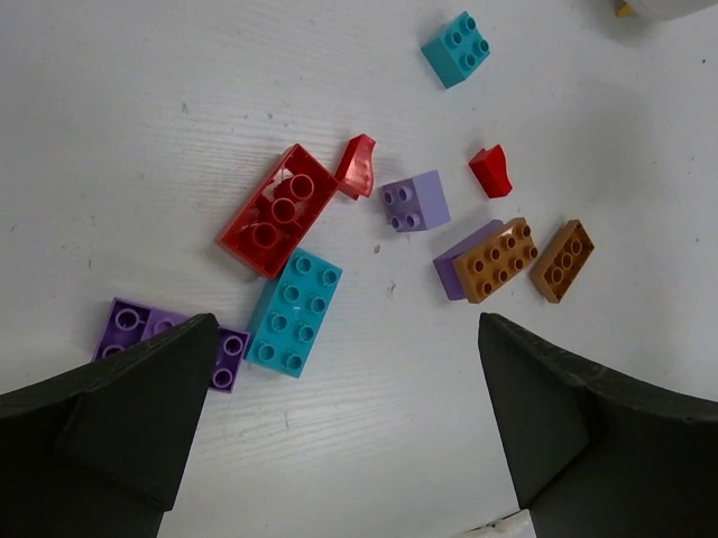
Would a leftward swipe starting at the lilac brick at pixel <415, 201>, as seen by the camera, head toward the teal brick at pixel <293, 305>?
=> Yes.
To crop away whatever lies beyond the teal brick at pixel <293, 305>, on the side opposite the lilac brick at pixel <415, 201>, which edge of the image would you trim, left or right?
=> Left.
